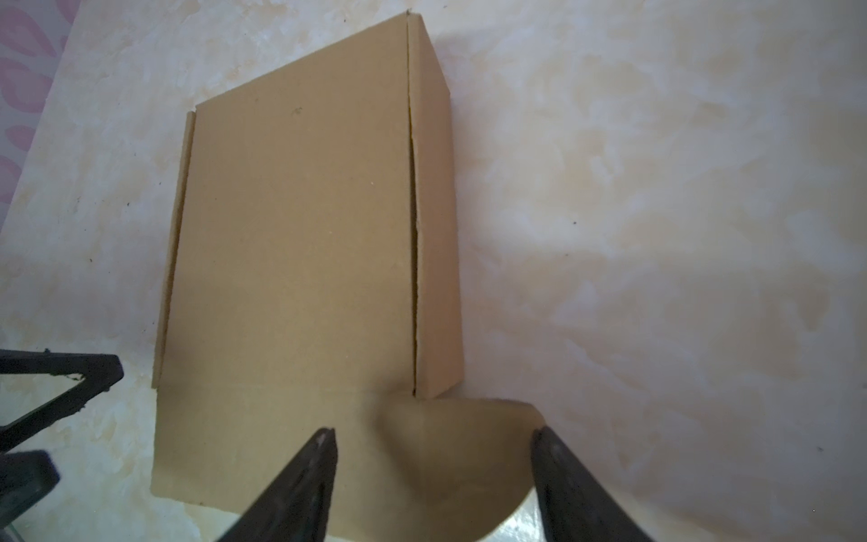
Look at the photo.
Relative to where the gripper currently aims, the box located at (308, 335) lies five centimetres to the left and one centimetre up.
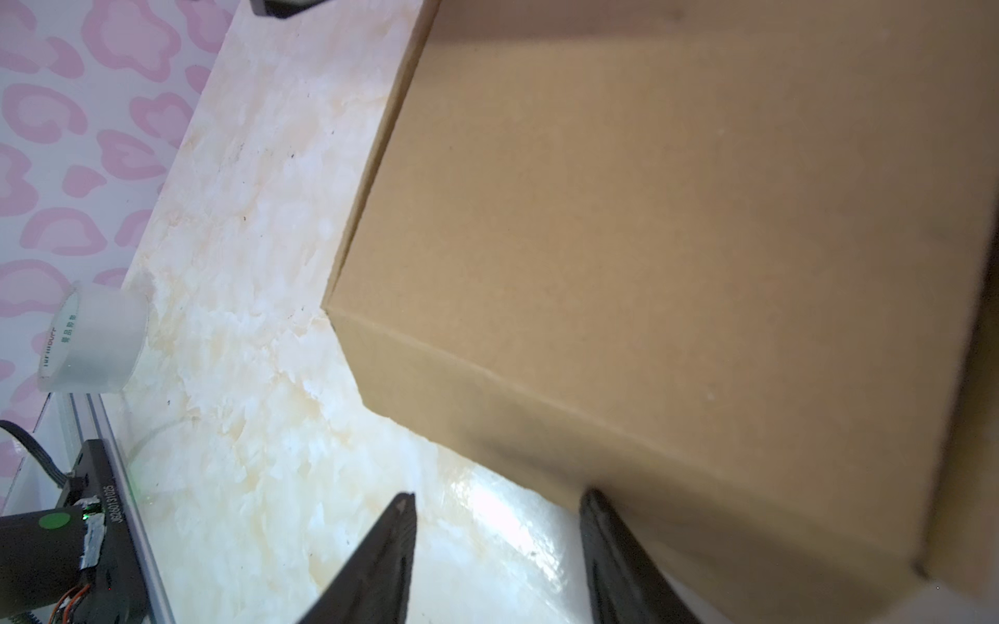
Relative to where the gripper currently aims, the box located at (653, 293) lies four centimetres to the right and six centimetres up.
